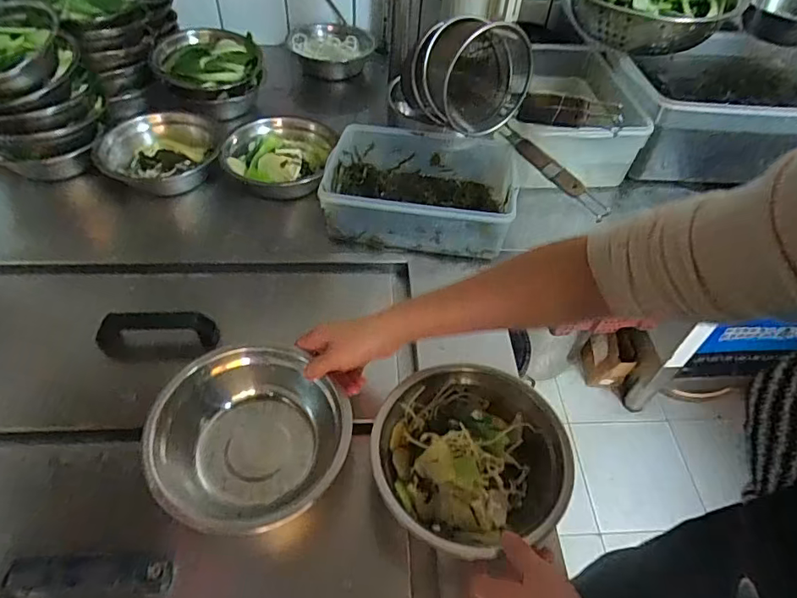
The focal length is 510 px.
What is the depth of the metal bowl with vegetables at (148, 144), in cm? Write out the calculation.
Edges: (92, 153), (218, 153)
Actual size ~ 20.2 cm
Size in the image = 218 - 92 = 126 px
Depth = focal length * actual size / size in the image = 510 * 20.2 / 126 = 81.8 cm
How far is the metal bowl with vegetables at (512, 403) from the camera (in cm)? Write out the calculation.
Edges: (369, 461), (574, 461)
Actual size ~ 21.1 cm
Size in the image = 574 - 369 = 205 px
Depth = focal length * actual size / size in the image = 510 * 21.1 / 205 = 52.5 cm
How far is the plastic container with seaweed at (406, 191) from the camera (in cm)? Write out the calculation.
Edges: (319, 183), (516, 205)
Actual size ~ 30.5 cm
Size in the image = sqrt((516 - 319)**2 + (205 - 183)**2) = 198 px
Depth = focal length * actual size / size in the image = 510 * 30.5 / 198 = 78.6 cm
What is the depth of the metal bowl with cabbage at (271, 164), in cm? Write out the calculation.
Edges: (222, 145), (335, 144)
Actual size ~ 18.6 cm
Size in the image = sqrt((335 - 222)**2 + (145 - 144)**2) = 113 px
Depth = focal length * actual size / size in the image = 510 * 18.6 / 113 = 83.9 cm
